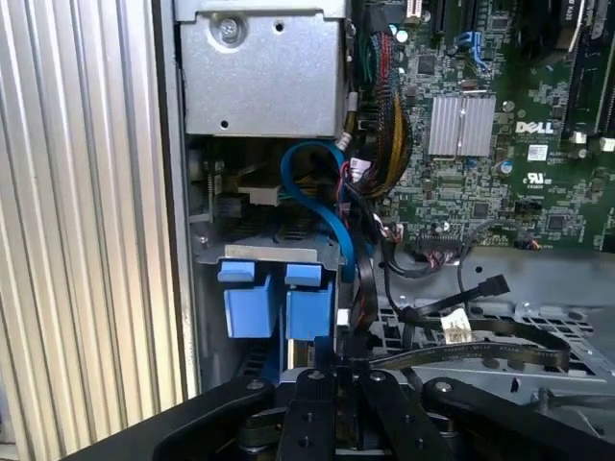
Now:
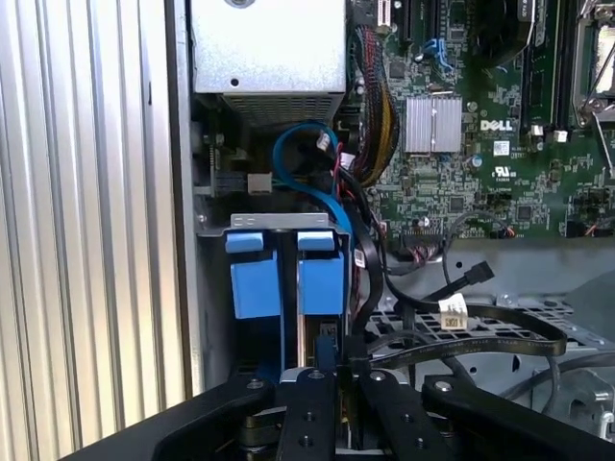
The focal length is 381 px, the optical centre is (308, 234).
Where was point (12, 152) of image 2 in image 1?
[54, 138]
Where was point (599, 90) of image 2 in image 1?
out of view
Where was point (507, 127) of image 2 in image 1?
[547, 129]
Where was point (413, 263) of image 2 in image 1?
[428, 267]
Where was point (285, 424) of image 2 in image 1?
on the gripper
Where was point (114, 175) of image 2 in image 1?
[144, 163]
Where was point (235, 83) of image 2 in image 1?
[225, 125]
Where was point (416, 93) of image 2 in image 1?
[446, 90]
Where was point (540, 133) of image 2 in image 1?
[582, 140]
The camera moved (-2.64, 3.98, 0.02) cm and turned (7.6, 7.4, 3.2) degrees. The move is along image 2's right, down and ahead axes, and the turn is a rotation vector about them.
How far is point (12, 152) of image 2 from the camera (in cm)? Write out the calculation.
Match in image 1: (54, 138)
Lens distortion: small
With the camera's turn undone = (54, 138) rotated by (-7.6, -7.4, -3.2) degrees = (-21, 200)
Disparity in y = 200 - 152 = 48 px
Pixels from centre = 200 - 234 = -34 px
Depth = (focal length × move down - pixels from centre × move ahead) / disparity = (381 × 3.98 - (-34) × 0.02) / 48 = (1516.38 - (-0.68)) / 48 = 1517.06 / 48 = 31.6 cm
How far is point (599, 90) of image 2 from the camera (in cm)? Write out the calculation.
Match in image 1: out of view, so can't triangulate
Depth ≈ 29.8 cm
